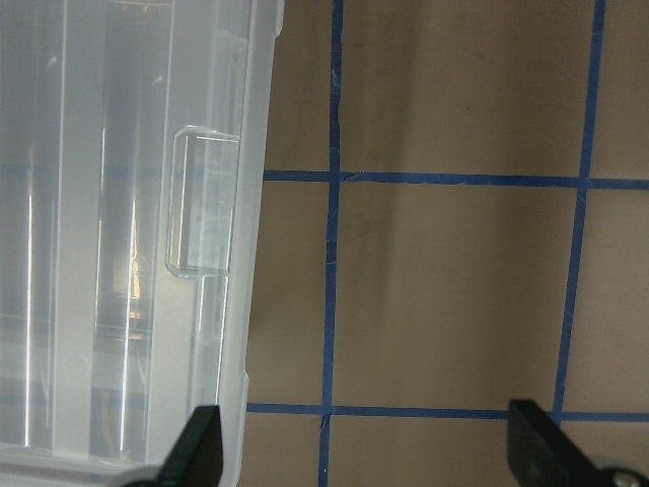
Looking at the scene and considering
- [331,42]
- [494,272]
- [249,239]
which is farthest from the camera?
[494,272]

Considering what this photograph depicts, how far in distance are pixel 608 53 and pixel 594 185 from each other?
12.0 centimetres

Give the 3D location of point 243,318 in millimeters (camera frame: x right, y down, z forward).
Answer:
(-48, 43, 274)

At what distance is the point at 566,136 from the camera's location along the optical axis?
0.442 meters

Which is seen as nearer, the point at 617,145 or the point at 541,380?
the point at 617,145

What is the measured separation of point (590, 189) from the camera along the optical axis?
450 millimetres

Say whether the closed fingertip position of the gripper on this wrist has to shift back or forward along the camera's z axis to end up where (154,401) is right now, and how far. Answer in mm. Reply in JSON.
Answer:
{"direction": "forward", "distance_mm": 164}

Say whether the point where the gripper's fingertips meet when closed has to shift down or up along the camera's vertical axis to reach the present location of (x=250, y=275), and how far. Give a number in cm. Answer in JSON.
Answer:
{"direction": "up", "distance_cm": 3.9}

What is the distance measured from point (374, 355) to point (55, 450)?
11.18 inches

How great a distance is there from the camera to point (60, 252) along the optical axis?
1.072 feet

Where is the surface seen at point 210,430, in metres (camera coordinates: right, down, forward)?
(-0.033, 0.052, 0.132)

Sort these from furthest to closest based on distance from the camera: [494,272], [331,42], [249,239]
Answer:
[494,272] → [331,42] → [249,239]

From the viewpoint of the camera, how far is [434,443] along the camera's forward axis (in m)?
0.492

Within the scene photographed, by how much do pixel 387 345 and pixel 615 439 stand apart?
26.1 cm

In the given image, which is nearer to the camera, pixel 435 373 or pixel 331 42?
pixel 331 42

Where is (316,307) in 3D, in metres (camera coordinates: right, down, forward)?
(-0.010, 0.064, 0.470)

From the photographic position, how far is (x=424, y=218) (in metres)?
0.455

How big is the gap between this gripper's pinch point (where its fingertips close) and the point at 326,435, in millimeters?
361

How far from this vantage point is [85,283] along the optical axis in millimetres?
328

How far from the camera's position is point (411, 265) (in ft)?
1.518

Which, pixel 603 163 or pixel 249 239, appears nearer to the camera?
pixel 249 239

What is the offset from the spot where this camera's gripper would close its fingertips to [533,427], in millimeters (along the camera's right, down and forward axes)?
(44, -8, -34)

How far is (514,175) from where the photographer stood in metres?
0.448

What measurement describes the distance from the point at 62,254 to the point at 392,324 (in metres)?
0.298

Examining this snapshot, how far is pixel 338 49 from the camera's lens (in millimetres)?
431

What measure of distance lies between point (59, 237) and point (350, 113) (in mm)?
264

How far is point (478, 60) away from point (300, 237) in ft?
0.763
